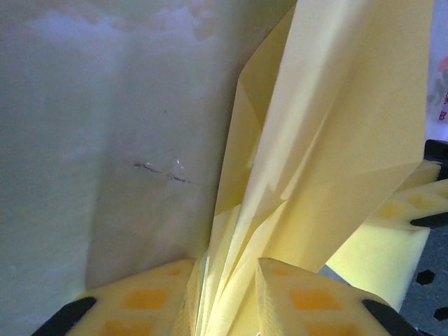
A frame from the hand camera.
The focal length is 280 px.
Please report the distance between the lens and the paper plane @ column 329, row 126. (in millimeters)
98 millimeters.
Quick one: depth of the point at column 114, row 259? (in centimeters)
7.1 centimeters.
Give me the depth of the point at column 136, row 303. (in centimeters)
6.4 centimeters.
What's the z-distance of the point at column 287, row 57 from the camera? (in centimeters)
7.2 centimeters.
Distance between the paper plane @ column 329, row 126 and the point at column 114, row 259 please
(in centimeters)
8.1 centimeters.
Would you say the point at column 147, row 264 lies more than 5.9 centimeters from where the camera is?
Yes.
